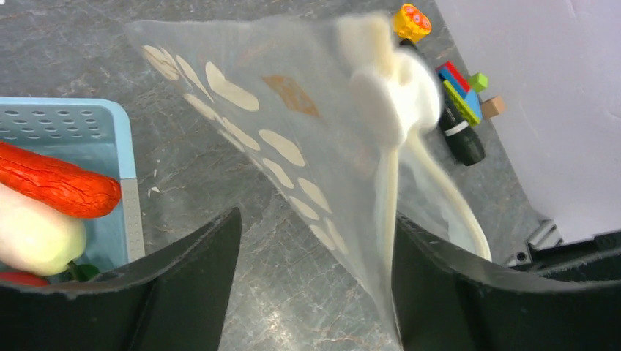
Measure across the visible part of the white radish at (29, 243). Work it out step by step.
Actual size: about 5.0 cm
Edge pixels: (18, 269), (47, 205)
Size in the image = sqrt((47 - 18)^2 + (269 - 205)^2) = 70 px
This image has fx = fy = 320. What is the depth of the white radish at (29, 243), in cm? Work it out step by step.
Distance = focal length * actual size / size in the image = 320 * 5.0 / 70 = 22.9 cm
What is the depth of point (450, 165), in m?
0.530
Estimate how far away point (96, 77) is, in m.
0.320
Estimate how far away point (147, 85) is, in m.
0.340
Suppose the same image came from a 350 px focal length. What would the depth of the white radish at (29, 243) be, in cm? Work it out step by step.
Distance = focal length * actual size / size in the image = 350 * 5.0 / 70 = 25.0 cm
